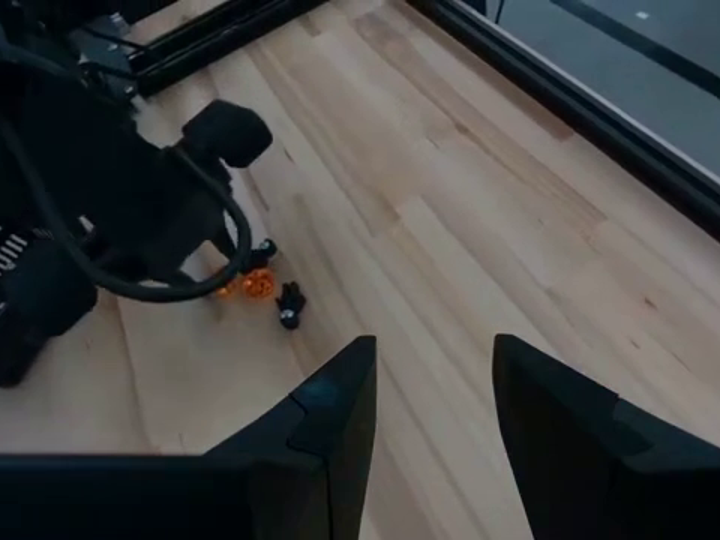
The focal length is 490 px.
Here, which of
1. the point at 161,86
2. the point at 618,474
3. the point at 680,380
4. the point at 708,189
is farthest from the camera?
the point at 161,86

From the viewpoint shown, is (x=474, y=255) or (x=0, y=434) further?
(x=0, y=434)

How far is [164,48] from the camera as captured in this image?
58.4cm

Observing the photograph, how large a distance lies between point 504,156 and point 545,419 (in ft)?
1.137

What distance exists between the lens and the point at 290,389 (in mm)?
331

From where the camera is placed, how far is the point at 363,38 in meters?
0.529

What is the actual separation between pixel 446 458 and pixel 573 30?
6.377 ft

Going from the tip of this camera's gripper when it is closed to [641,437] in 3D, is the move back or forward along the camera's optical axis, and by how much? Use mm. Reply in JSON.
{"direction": "back", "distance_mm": 48}

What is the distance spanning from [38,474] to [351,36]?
56.8 cm

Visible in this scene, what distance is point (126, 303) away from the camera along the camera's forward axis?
0.410m

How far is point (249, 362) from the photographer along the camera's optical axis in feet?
1.149

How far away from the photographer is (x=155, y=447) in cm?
33.3

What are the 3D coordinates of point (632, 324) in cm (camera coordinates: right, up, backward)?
(16.8, -3.4, -29.2)

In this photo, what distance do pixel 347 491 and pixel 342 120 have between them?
0.429 metres

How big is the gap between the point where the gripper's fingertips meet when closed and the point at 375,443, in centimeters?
20.6

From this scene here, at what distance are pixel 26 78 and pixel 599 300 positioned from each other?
324 millimetres

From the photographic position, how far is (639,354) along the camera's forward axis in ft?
0.924

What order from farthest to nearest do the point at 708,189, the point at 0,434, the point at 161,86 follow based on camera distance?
1. the point at 161,86
2. the point at 0,434
3. the point at 708,189

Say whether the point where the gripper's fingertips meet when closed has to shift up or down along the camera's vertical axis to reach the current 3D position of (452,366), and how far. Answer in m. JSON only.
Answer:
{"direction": "down", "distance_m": 0.042}

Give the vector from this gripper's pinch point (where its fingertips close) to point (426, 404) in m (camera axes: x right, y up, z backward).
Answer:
(0.025, -0.063, -0.192)

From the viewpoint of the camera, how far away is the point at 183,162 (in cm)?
27.6

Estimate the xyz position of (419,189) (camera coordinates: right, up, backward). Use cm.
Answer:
(4.8, 6.5, -39.5)

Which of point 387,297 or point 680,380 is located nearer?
point 680,380

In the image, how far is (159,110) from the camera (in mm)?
553

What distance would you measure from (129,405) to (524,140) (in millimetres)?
363

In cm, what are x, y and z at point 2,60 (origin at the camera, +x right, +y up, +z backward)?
(-14.5, 8.5, -20.6)

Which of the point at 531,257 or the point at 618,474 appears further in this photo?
the point at 531,257
